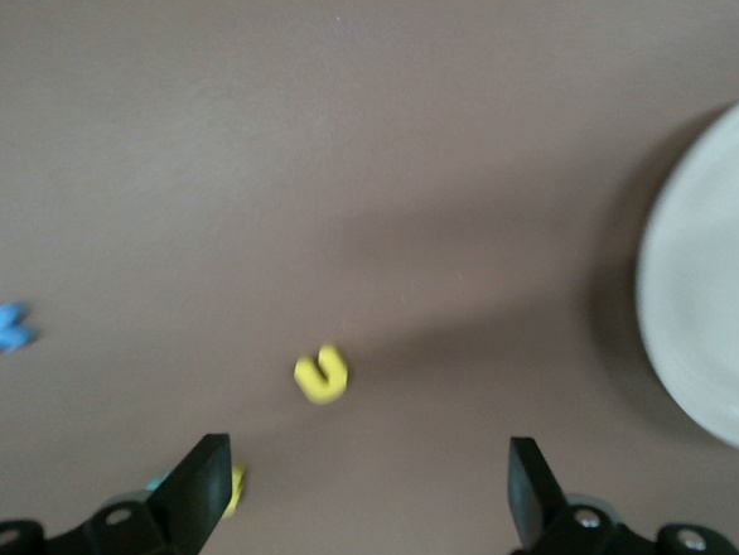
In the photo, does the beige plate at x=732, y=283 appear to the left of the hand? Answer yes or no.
No
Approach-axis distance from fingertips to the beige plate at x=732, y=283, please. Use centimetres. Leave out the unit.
9.9
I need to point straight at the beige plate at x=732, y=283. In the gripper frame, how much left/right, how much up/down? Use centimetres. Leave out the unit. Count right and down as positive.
[18.6, -4.2]
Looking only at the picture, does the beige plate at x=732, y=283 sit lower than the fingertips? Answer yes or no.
No
